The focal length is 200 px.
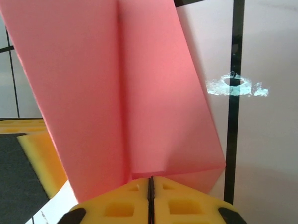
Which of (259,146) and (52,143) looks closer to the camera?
(259,146)

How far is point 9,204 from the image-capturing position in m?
0.090

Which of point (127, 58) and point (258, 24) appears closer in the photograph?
point (258, 24)

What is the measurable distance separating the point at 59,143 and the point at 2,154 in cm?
2.8

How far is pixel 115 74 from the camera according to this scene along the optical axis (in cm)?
10.3

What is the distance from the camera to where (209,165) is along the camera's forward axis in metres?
0.086

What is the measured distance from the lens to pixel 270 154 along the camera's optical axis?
0.072 metres

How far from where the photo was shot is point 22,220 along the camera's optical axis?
3.66 inches

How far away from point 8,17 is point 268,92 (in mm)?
96

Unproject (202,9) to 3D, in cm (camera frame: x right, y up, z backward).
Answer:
(2.2, 4.1, -7.9)

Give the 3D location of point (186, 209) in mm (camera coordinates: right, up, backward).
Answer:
(14, -36, -72)

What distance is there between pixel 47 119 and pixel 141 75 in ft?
0.156

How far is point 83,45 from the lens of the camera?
0.088m

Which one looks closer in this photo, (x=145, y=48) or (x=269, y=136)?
(x=269, y=136)

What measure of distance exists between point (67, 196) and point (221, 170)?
0.447 ft

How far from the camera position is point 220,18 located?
0.248 feet

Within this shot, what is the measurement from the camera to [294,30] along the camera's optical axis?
0.209ft
